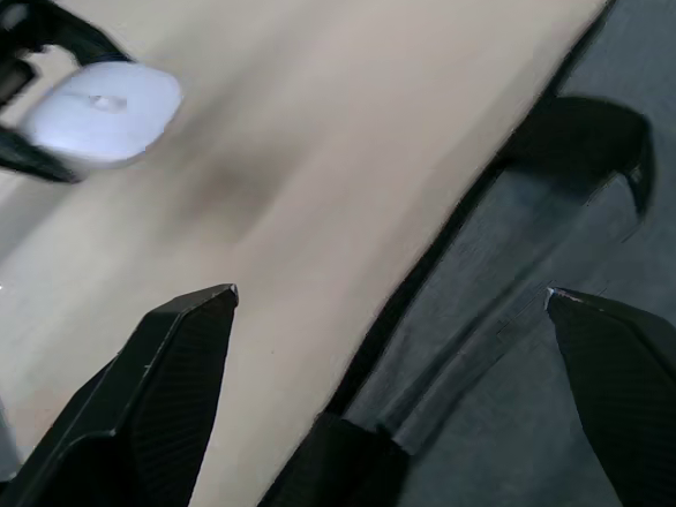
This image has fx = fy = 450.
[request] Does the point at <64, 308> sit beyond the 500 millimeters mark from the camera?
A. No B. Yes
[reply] A
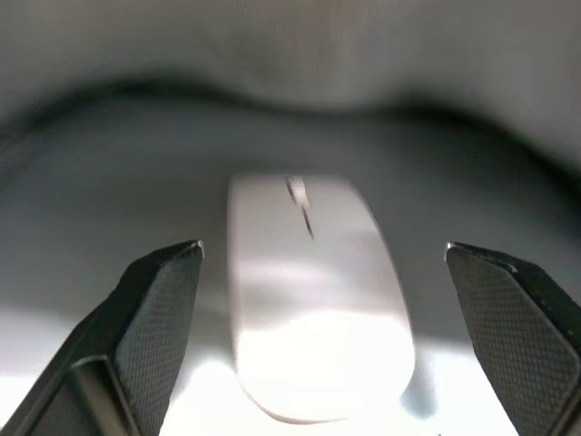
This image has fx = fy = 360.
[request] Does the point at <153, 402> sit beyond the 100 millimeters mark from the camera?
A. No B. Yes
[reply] A
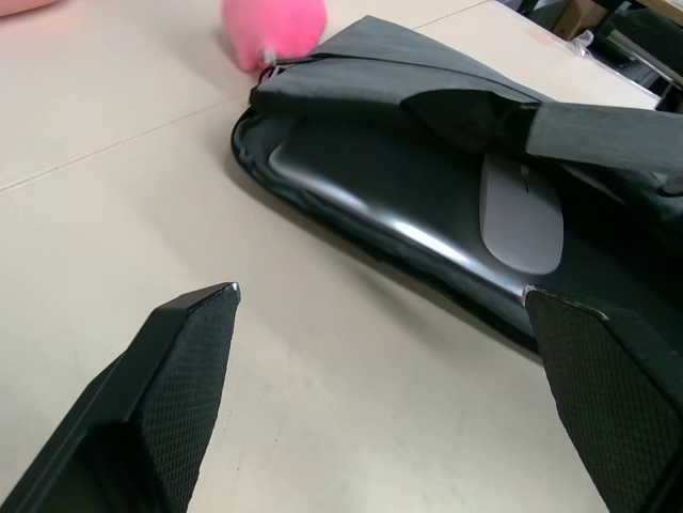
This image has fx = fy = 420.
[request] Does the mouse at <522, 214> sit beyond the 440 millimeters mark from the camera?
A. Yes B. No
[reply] B
